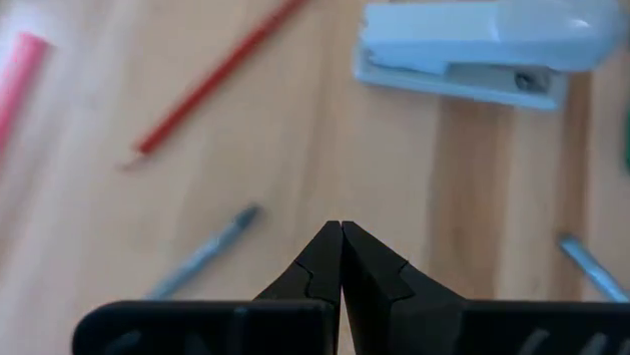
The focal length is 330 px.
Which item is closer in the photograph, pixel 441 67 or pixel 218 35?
pixel 441 67

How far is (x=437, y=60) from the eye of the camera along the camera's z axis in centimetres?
17.2

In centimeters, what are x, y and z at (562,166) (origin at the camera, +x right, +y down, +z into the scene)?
(14.1, -0.6, 18.2)

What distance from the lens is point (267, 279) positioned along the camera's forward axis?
0.17m

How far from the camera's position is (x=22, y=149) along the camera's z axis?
0.19 metres

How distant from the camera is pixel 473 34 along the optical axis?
15.2 centimetres

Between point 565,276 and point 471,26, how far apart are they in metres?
0.14

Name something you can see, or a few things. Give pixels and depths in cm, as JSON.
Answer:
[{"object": "red pencil", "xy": [213, 78], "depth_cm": 19.9}, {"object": "grey stick", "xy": [203, 254], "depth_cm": 17.5}, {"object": "white stapler", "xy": [474, 48], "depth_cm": 15.6}]

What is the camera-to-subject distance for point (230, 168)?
187mm

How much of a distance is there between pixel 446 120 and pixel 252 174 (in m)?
0.12

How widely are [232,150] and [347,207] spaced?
0.07 meters

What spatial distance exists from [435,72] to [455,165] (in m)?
0.05

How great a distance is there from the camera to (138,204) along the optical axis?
0.602ft

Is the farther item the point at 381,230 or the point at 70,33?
the point at 70,33

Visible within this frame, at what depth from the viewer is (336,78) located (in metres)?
0.20

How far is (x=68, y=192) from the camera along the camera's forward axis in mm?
186

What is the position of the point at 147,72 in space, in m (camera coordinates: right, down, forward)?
(-0.104, -0.065, 0.201)
